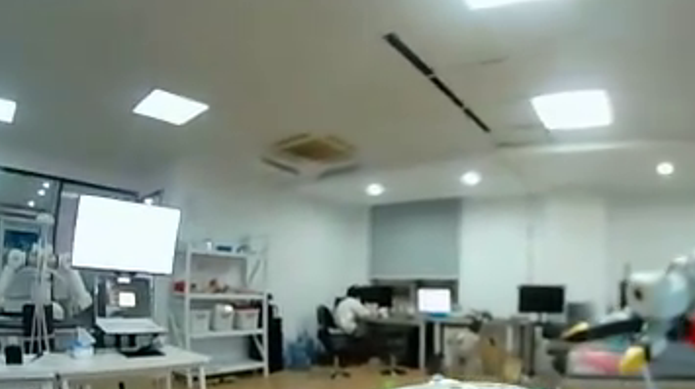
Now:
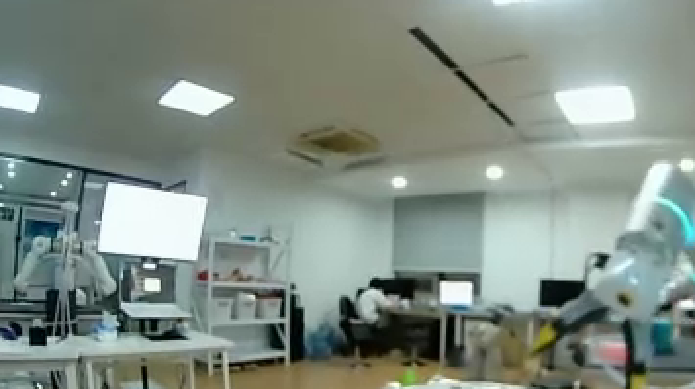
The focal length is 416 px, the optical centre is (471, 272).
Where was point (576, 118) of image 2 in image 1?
[552, 123]
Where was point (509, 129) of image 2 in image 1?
[485, 135]
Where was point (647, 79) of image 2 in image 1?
[624, 83]
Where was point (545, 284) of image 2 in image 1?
[523, 290]
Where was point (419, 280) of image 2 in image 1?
[397, 288]
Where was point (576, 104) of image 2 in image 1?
[553, 109]
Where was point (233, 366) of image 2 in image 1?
[212, 379]
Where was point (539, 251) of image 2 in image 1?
[517, 256]
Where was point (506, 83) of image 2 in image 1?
[482, 88]
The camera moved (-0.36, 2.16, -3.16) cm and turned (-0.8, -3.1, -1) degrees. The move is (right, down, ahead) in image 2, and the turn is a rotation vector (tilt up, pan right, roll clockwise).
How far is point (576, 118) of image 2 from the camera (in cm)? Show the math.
Match in image 1: (552, 123)
Lens distortion: too large to triangulate
Depth ~ 351.0 cm
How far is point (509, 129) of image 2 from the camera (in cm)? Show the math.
Match in image 1: (485, 135)
Lens distortion: small
Without the rotation = (485, 135) rotated by (0.8, 3.1, 1) degrees = (510, 129)
Shift in x = 510 - 509 = 1 px, too small to triangulate
Depth ~ 392.4 cm
